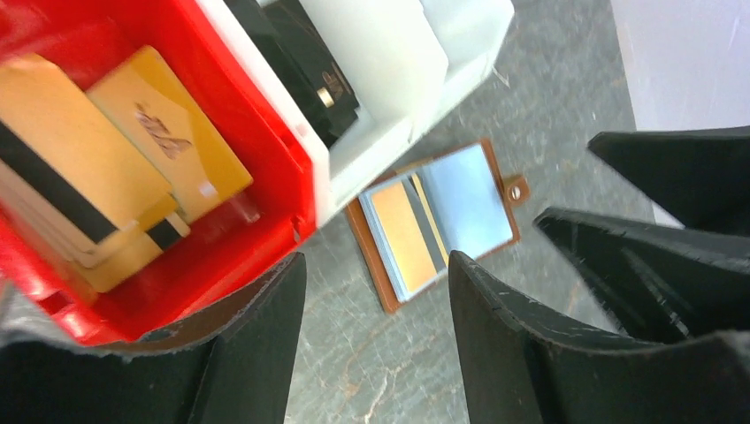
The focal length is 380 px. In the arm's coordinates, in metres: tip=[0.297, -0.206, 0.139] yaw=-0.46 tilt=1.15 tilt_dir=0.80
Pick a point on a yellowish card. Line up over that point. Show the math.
Yellowish card: pixel (141, 97)
Spot straight below the gripper: (271, 269)
Gap right in the image: about -0.082 m
Gap up in the image: about 0.089 m
Image right, in the arm's axes = (cos(yaw), sin(yaw)) = (cos(-0.46), sin(-0.46)) = (0.896, -0.444)
Image up, in the arm's axes = (-sin(yaw), cos(yaw)) = (0.444, 0.896)
Move = gap right * image right + gap up * image up = -0.082 * (0.896, -0.444) + 0.089 * (0.444, 0.896) = (-0.034, 0.116) m
Target = tip + move = (0.297, -0.206) + (-0.034, 0.116) = (0.263, -0.090) m
Distance to move = sqrt((-0.034)^2 + 0.116^2) = 0.121 m
Lined up to begin with (within 0.02 m)? 0.121 >= 0.02, so no
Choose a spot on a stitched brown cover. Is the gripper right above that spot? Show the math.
Stitched brown cover: pixel (514, 190)
Spot straight below the gripper: (271, 269)
Gap right in the image: about 0.209 m
Gap up in the image: about 0.072 m
Image right, in the arm's axes = (cos(yaw), sin(yaw)) = (cos(-0.46), sin(-0.46)) = (0.896, -0.444)
Image up, in the arm's axes = (-sin(yaw), cos(yaw)) = (0.444, 0.896)
Move = gap right * image right + gap up * image up = 0.209 * (0.896, -0.444) + 0.072 * (0.444, 0.896) = (0.219, -0.028) m
Target = tip + move = (0.297, -0.206) + (0.219, -0.028) = (0.516, -0.234) m
Distance to move = sqrt(0.219^2 + (-0.028)^2) = 0.221 m
Lined up (within 0.02 m)? 0.221 >= 0.02, so no
